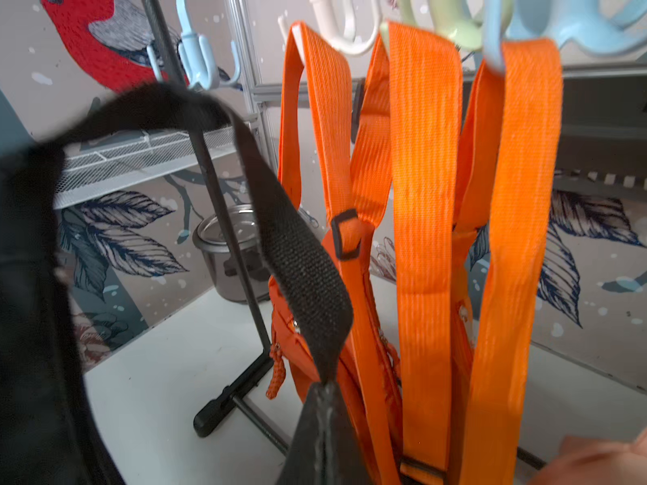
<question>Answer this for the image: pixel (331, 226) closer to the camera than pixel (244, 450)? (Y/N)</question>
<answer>Y</answer>
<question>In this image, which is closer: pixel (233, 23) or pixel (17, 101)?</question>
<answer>pixel (17, 101)</answer>
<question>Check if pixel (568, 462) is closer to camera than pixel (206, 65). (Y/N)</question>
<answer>Y</answer>
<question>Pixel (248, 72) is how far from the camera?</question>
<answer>70.2 centimeters</answer>
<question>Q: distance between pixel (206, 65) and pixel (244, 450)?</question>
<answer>48.2 centimeters</answer>
